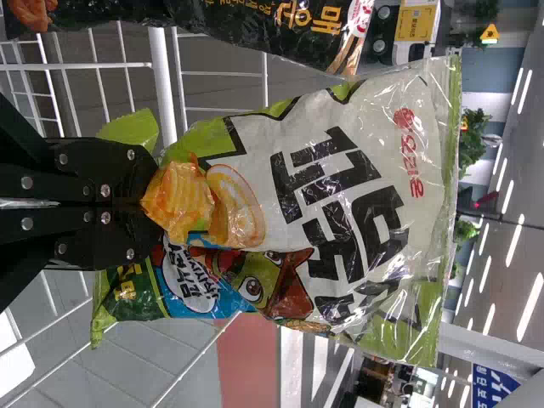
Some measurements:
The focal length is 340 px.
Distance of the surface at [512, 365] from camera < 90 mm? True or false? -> False.
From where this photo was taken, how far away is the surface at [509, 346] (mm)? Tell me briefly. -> Looks like 225 mm.
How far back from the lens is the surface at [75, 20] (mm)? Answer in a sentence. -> It's roughly 181 mm from the lens.
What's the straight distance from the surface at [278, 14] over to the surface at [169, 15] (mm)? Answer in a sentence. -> That's roughly 65 mm.
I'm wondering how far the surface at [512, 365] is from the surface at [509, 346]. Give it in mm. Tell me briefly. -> About 13 mm, straight-line.
